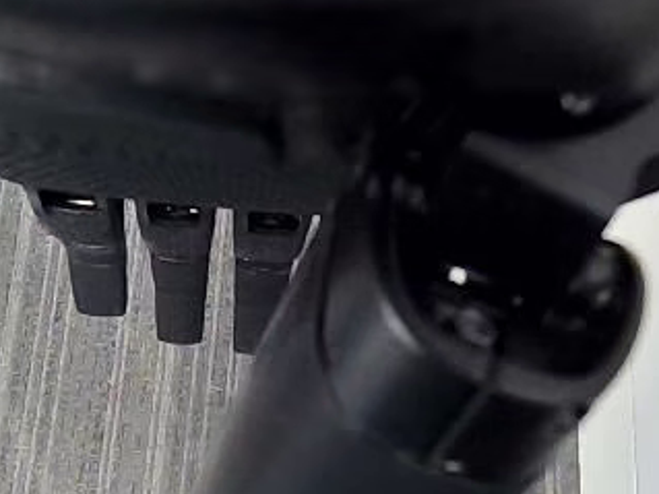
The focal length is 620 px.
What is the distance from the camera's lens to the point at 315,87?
52 mm

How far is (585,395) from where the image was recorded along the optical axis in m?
0.050

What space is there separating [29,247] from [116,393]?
17.1cm

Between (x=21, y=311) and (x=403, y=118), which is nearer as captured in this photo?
(x=403, y=118)

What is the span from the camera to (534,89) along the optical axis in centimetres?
5.5

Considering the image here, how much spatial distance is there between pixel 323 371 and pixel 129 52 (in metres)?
0.028

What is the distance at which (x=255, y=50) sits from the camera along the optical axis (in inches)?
1.94

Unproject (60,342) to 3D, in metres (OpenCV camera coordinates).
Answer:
(-0.258, 0.090, 0.578)

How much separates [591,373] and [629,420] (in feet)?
1.965

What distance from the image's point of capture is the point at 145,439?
556mm

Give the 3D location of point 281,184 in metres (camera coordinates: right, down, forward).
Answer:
(-0.005, -0.006, 0.067)

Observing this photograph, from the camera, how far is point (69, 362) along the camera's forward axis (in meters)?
0.572

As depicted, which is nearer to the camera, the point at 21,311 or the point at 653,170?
the point at 653,170

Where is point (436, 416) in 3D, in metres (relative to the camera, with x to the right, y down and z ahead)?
(0.008, 0.013, 0.048)

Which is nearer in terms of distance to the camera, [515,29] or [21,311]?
[515,29]

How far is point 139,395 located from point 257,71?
1.868ft

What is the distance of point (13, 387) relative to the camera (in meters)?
0.557

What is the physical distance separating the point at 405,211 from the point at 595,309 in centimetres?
1.8

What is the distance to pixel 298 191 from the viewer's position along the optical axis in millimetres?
67

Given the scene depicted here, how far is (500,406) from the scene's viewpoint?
0.155ft

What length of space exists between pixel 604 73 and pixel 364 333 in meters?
0.029
